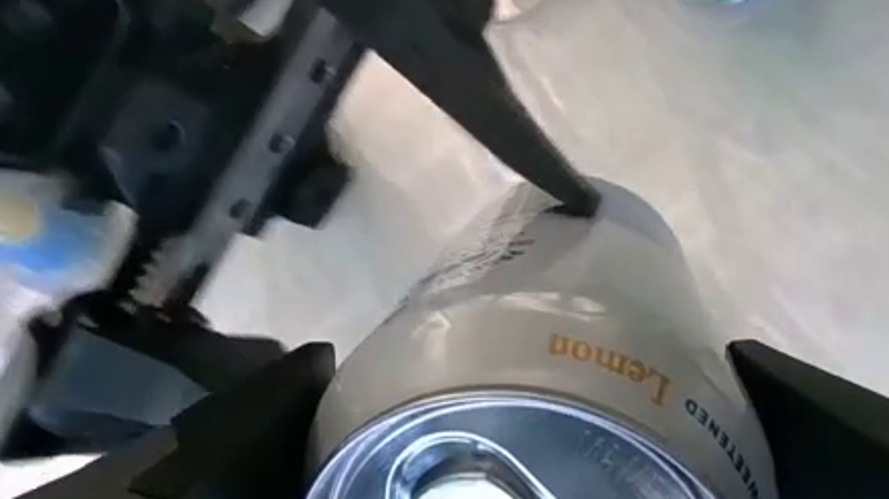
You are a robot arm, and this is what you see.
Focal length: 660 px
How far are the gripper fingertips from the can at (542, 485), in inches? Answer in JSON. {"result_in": 1.2}
